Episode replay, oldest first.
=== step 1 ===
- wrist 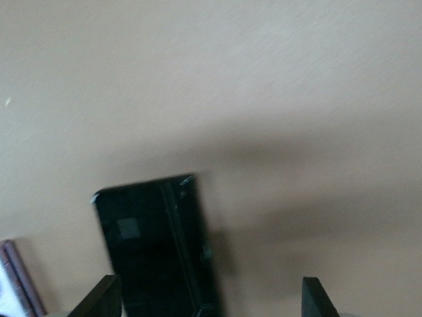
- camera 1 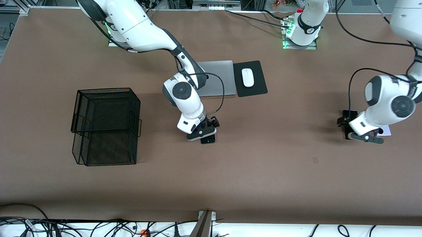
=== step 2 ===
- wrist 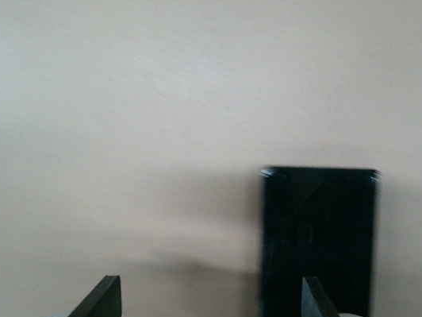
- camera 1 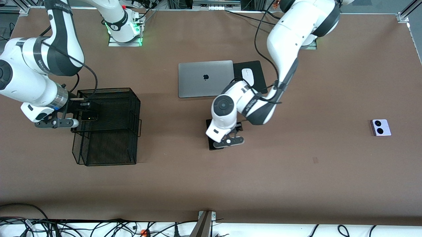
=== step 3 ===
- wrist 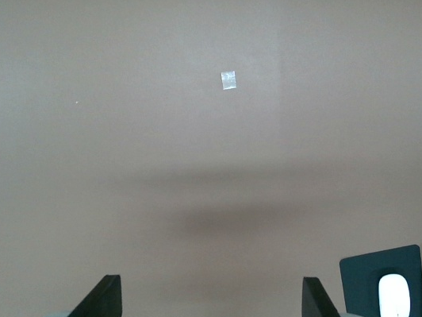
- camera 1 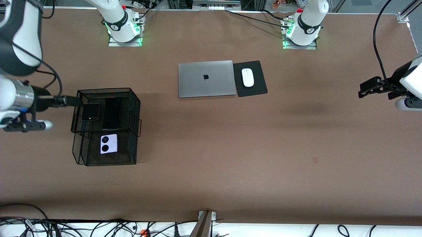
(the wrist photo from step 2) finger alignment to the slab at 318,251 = Right by 6.0 centimeters, then up by 1.3 centimeters
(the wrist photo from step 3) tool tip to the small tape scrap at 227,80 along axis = 40.2 centimeters
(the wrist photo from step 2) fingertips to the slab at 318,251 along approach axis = 1.2 centimeters
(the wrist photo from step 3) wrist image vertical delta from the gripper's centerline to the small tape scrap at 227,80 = Up by 18.2 centimeters
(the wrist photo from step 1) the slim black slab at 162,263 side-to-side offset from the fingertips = Left by 3.7 centimeters
